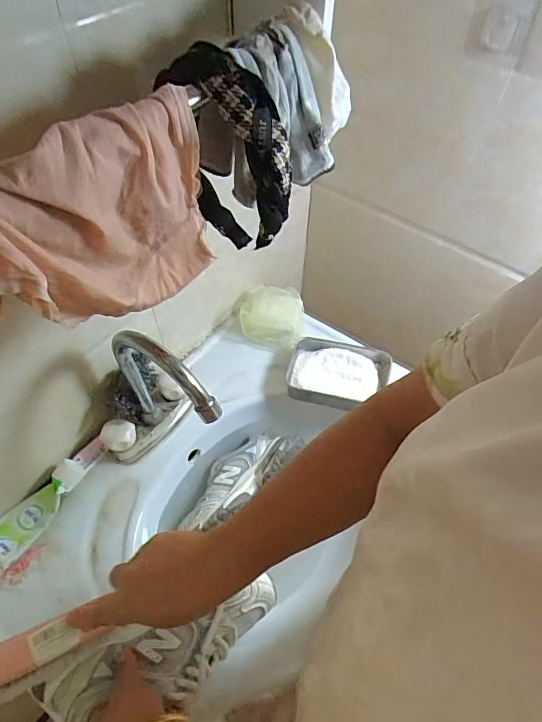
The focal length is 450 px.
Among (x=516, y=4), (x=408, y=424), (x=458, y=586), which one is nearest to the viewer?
(x=458, y=586)

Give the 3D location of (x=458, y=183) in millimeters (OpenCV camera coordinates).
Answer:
(257, -240, 616)

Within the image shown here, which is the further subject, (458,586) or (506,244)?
(506,244)

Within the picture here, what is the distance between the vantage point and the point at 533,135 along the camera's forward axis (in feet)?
1.659

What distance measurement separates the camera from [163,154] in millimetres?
334

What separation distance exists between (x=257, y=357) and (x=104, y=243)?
411mm

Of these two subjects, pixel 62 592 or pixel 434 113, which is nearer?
pixel 62 592

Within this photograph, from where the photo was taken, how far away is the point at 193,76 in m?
0.343

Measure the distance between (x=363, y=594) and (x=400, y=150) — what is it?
581 millimetres

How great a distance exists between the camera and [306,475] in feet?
1.141

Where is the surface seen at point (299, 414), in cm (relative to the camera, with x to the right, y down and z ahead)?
(4.4, 8.3, 67.6)

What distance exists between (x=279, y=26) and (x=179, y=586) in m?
0.447

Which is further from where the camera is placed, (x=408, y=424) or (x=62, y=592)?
(x=62, y=592)

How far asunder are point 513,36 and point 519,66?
0.028 meters

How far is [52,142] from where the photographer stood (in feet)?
0.917

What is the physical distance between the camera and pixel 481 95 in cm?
50.3

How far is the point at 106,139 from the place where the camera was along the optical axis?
298mm

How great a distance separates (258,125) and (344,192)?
0.358 metres

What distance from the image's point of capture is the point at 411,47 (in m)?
0.533

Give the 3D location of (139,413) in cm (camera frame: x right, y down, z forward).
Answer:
(-17.4, 7.1, 59.8)

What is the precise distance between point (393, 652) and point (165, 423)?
48.7 cm

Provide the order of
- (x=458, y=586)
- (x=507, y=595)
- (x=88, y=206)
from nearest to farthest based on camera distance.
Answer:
(x=507, y=595)
(x=458, y=586)
(x=88, y=206)

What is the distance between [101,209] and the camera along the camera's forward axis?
0.308 metres
